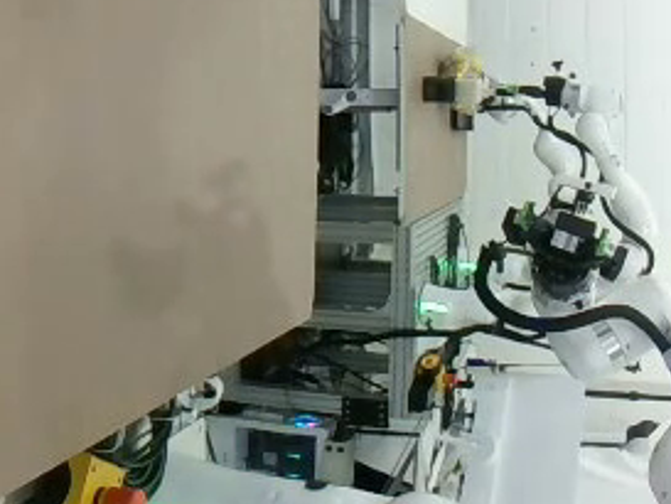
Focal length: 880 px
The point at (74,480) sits 2.7 feet from the camera.
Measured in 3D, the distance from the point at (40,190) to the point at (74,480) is 1.2 feet.
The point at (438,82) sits 9.5 feet from the camera.
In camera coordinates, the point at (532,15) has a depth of 13.7 feet.
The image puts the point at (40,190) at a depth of 1.9 feet.
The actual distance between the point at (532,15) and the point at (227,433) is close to 8.1 feet.
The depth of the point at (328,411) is 9.6 feet.
